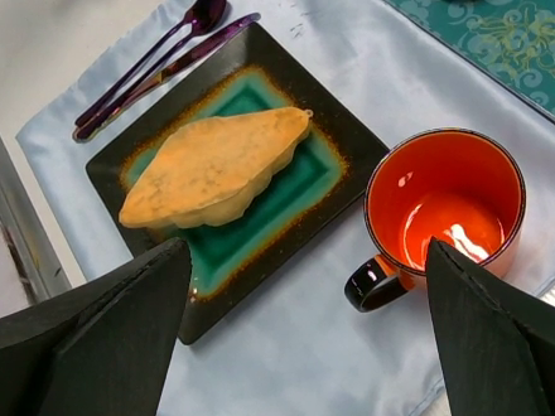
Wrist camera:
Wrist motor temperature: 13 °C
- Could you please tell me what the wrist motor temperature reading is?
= The wrist motor temperature reading is 13 °C.
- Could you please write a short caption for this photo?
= A robot gripper hovers over a table setting with food on a square plate, dark shiny cutlery and an orange mug.
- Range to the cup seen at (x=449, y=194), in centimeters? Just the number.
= 33.2
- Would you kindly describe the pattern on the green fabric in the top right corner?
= It has a pale, swirling floral pattern.
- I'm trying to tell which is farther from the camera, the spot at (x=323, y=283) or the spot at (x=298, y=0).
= spot at (x=298, y=0)
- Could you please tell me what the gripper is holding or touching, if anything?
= Nothing that can be seen.
